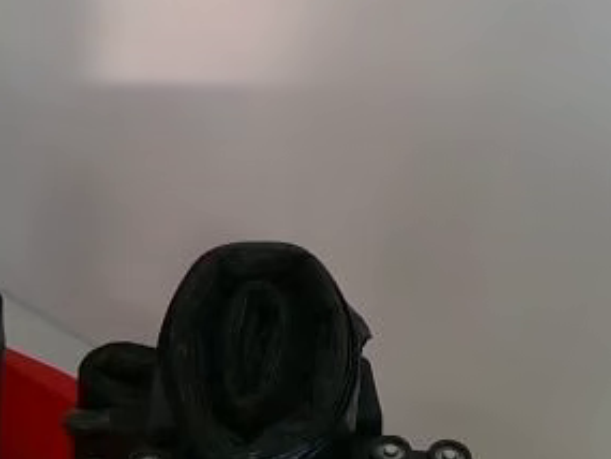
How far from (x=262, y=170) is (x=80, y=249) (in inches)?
6.61

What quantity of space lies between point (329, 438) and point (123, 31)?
1.270ft

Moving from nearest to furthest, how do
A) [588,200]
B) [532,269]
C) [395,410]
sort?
1. [588,200]
2. [532,269]
3. [395,410]

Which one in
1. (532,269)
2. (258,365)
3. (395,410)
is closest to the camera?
(258,365)

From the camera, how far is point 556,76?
15.35 inches

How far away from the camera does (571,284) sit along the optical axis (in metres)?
0.433

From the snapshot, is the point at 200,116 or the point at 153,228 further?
the point at 153,228

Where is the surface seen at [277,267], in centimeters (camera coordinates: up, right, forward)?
(-0.7, -0.5, 15.6)

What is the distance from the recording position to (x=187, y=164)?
1.657ft

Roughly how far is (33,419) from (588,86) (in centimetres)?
35.3

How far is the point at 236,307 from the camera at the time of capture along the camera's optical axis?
152 millimetres

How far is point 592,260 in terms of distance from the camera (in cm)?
42.2

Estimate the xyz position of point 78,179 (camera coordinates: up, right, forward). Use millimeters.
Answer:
(33, -150, 549)

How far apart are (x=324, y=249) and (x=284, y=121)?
0.079 metres

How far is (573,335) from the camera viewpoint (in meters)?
0.445

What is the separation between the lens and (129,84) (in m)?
0.498

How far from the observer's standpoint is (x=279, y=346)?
15.0 cm

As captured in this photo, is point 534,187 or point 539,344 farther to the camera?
point 539,344

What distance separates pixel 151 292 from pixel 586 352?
0.891 feet

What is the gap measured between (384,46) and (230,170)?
12.6 cm

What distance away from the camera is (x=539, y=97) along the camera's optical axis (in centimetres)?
39.8

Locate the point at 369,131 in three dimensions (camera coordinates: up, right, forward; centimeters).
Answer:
(5.2, 3.3, 44.3)

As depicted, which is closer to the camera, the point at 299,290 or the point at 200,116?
the point at 299,290
